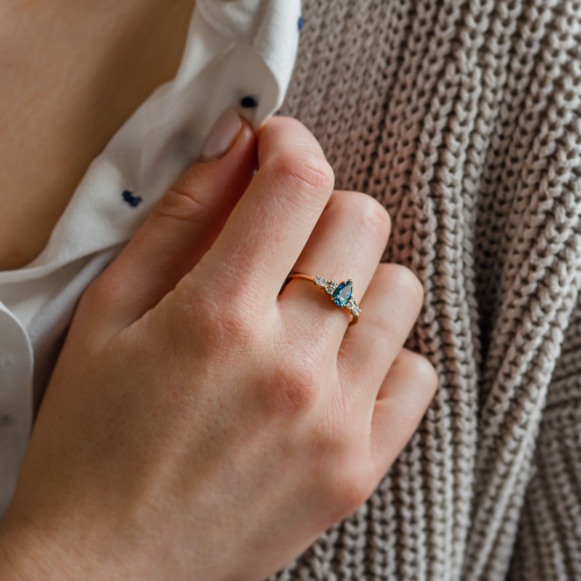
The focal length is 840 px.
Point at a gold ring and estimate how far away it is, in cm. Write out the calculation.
Position in the image: (334, 292)
Endpoints: (293, 271), (360, 309)
Size in the image = √((360 - 293)² + (309 - 271)²) = 77 px
Real size ≈ 1.9 cm
Depth = focal length · real size / size in the image = 840 · 1.9 / 77 = 20.7 cm
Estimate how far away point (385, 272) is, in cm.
22.7
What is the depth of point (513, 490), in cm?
24.9
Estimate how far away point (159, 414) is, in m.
0.200
